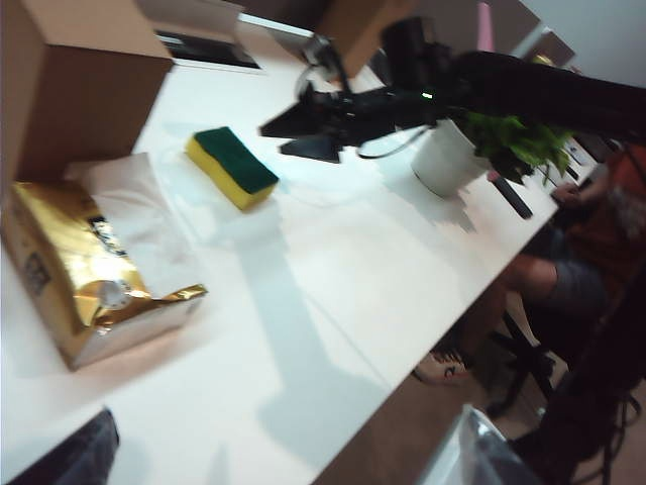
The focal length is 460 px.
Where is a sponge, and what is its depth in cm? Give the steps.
Pixel: (216, 151)
Edge pixels: (197, 132), (263, 198)
Size in the image = sqrt((263 - 197)^2 + (198 - 132)^2) = 93 px
Real size: about 11.0 cm
Distance from the camera = focal length * real size / size in the image = 460 * 11.0 / 93 = 54.4 cm
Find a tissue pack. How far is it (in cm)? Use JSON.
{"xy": [95, 303], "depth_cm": 31.6}
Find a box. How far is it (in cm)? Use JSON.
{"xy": [86, 65], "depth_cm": 30.0}
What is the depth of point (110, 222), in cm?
35.3
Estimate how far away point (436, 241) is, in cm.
83.3
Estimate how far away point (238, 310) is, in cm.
46.1
